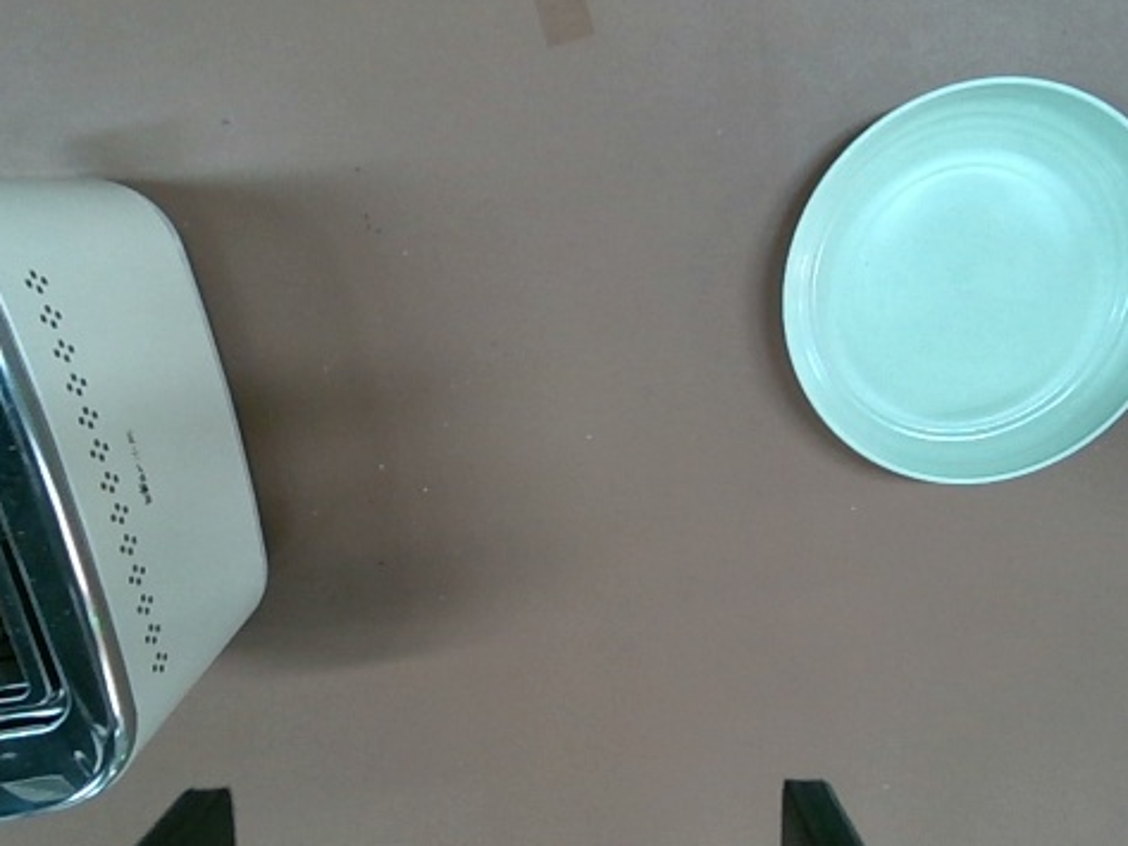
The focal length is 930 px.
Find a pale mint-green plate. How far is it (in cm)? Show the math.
Location: (990, 253)
Opposite edges: (984, 79), (984, 480)
Span in pixels = 480 - 79 = 401 px
Actual span ≈ 19.9 cm
Depth = focal length × actual span / span in pixels = 930 × 19.9 / 401 = 46.2 cm
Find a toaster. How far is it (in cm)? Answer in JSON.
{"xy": [32, 511], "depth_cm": 32.6}
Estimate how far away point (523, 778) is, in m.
0.563
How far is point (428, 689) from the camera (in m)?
0.547
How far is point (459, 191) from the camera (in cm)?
46.8
